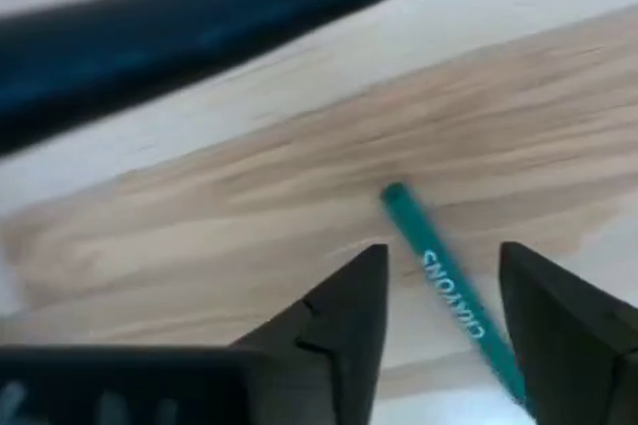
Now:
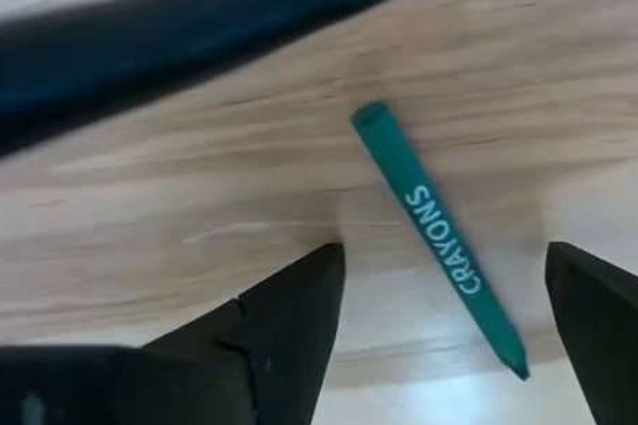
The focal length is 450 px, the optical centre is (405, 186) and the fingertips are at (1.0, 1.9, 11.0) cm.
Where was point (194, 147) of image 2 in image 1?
[326, 179]
